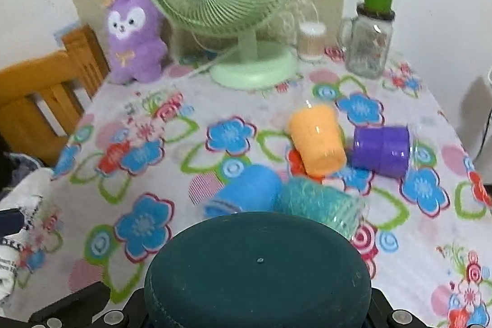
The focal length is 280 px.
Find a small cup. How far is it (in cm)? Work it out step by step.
Location: (313, 128)
Opposite edges: (306, 107), (331, 173)
Size in the image = √((331 - 306)² + (173 - 107)²) = 71 px
Actual size ≈ 9.0 cm
Distance from the camera = focal length · actual size / size in the image = 280 · 9.0 / 71 = 35.5 cm
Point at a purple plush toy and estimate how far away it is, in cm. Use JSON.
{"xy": [138, 51], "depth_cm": 46.8}
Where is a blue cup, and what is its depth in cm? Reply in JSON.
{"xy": [256, 189], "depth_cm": 28.3}
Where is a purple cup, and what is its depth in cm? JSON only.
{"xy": [381, 150], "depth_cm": 31.3}
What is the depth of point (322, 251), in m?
0.079
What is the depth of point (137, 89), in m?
0.518
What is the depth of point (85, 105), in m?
0.668
